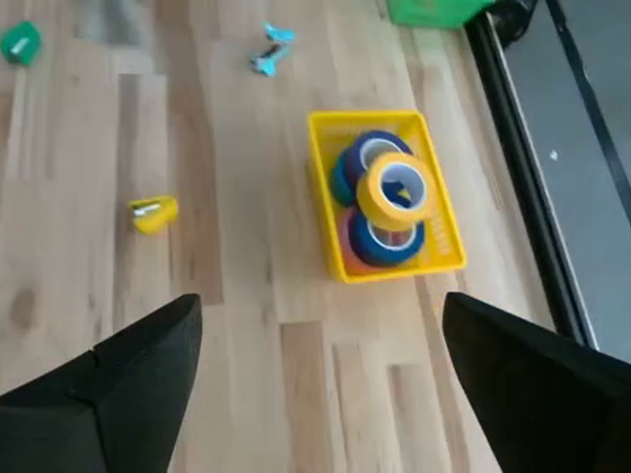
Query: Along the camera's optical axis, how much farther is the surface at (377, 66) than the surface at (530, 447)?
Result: It's 16.0 inches deeper.
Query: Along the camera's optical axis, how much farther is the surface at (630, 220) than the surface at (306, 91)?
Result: It's 50.9 inches deeper.
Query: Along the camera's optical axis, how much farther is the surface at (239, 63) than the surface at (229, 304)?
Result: It's 3.3 inches deeper.
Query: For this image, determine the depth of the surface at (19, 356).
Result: Around 11.7 inches.
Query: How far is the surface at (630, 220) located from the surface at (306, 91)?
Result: Roughly 70.6 inches in a straight line.
